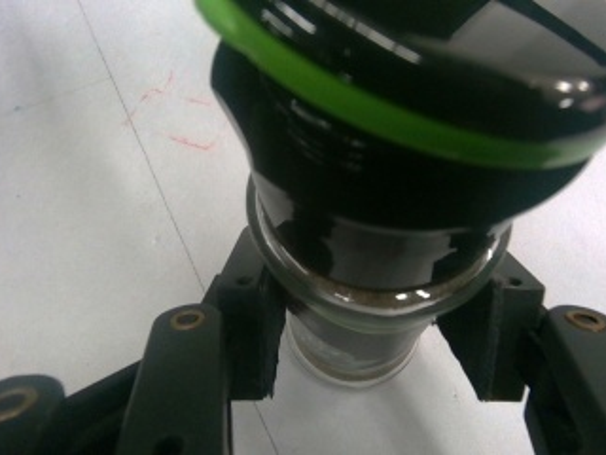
In the comparison between the surface at (124, 36) and the surface at (334, 359), the closer to the camera is the surface at (334, 359).
Measured from the camera, the surface at (29, 232) is 0.157 m away.
The surface at (0, 344) sits 0.138 m from the camera.
Between the surface at (35, 44) and the surface at (173, 241), the greater distance from the camera belongs to the surface at (35, 44).
In the real scene, the surface at (201, 110) and the surface at (173, 241) are separated by 0.064 m, point to point.
